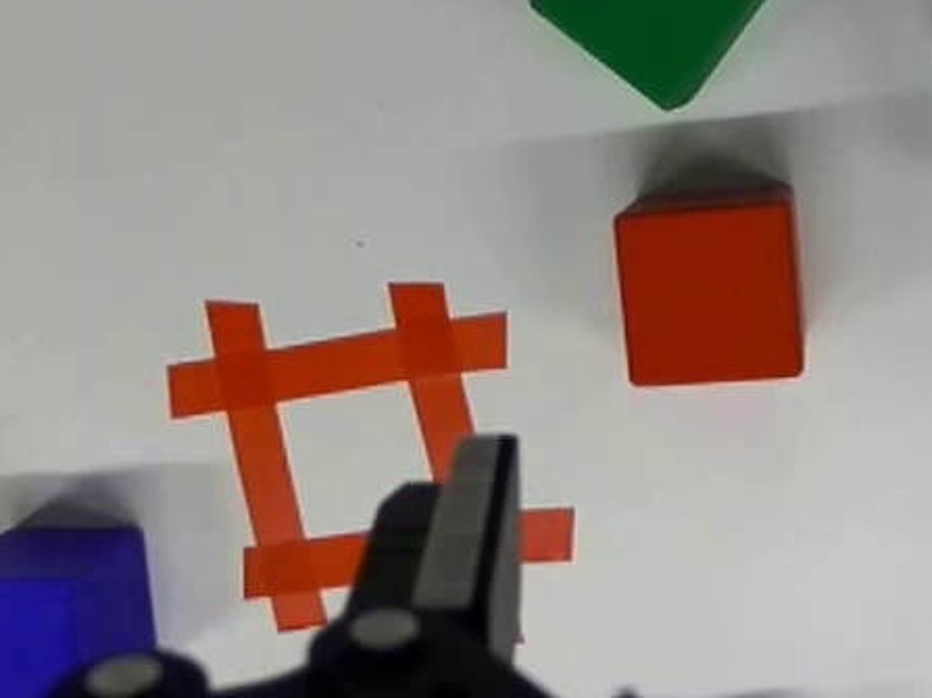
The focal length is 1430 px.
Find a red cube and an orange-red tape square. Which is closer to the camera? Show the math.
Red cube: pixel (714, 290), depth ~ 39.4 cm
Orange-red tape square: pixel (332, 367), depth ~ 47.0 cm
Compare the depths: 39.4 < 47.0
Closer: red cube
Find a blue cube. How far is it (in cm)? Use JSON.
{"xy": [40, 624], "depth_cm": 44.7}
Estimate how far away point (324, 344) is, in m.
0.469
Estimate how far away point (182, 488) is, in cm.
48.7
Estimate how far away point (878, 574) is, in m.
0.455
